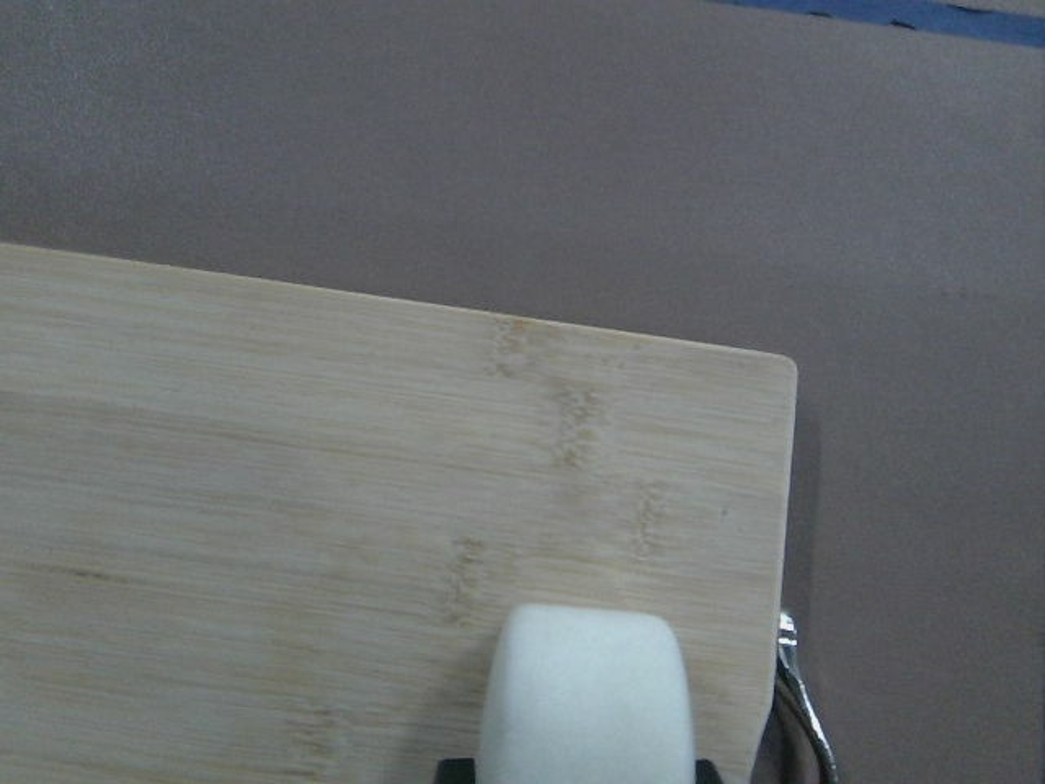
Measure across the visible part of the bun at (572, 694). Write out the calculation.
Actual size ≈ 3.8 cm
Endpoints: (487, 694), (689, 694)
Apparent size = 689 − 487 = 202 px
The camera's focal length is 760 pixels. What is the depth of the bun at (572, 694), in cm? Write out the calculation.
Depth = focal length × actual size / apparent size = 760 × 3.8 / 202 = 14.3 cm
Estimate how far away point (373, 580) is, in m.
0.170
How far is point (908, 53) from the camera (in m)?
0.216
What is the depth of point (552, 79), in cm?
21.1
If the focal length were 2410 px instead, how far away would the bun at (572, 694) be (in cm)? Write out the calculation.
Depth = focal length × actual size / apparent size = 2410 × 3.8 / 202 = 45.3 cm
